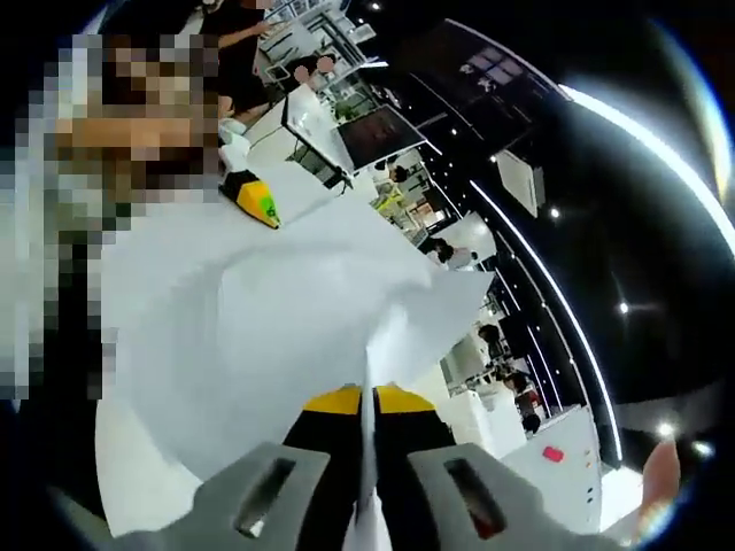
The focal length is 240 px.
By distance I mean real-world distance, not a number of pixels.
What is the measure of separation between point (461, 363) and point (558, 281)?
2.693 m

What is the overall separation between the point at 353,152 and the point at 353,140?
0.073m

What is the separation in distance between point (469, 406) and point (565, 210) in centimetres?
314.9

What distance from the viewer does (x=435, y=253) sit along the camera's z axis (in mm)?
3322

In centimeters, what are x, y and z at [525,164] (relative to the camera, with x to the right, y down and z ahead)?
(195.5, -141.3, 229.3)

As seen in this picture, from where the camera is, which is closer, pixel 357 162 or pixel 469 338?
pixel 357 162

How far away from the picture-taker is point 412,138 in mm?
611

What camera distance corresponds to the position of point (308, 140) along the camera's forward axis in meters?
0.506

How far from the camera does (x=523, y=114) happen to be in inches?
17.34

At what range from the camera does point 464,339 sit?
7.812ft

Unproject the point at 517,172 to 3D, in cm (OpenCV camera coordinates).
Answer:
(204.1, -144.5, 261.7)

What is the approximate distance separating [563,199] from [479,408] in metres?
3.045

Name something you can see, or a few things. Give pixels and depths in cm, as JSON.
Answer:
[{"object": "monitor", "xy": [379, 133], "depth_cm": 67.6}]

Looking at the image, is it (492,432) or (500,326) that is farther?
(500,326)

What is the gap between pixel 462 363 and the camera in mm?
2333

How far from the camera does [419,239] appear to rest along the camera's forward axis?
12.520 feet

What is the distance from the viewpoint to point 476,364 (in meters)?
2.252

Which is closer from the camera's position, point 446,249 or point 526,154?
point 526,154
